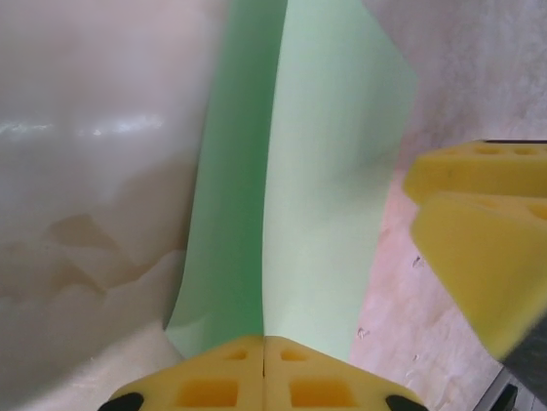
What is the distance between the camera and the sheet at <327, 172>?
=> 13.8 cm
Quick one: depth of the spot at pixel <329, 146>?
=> 13.6 cm
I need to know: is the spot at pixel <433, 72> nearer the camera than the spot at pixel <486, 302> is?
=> no
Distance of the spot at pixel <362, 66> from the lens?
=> 14.0 cm
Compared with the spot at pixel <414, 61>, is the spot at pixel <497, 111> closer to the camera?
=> no
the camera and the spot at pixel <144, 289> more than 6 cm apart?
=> yes
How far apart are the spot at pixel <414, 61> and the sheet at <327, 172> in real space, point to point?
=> 7.0 cm
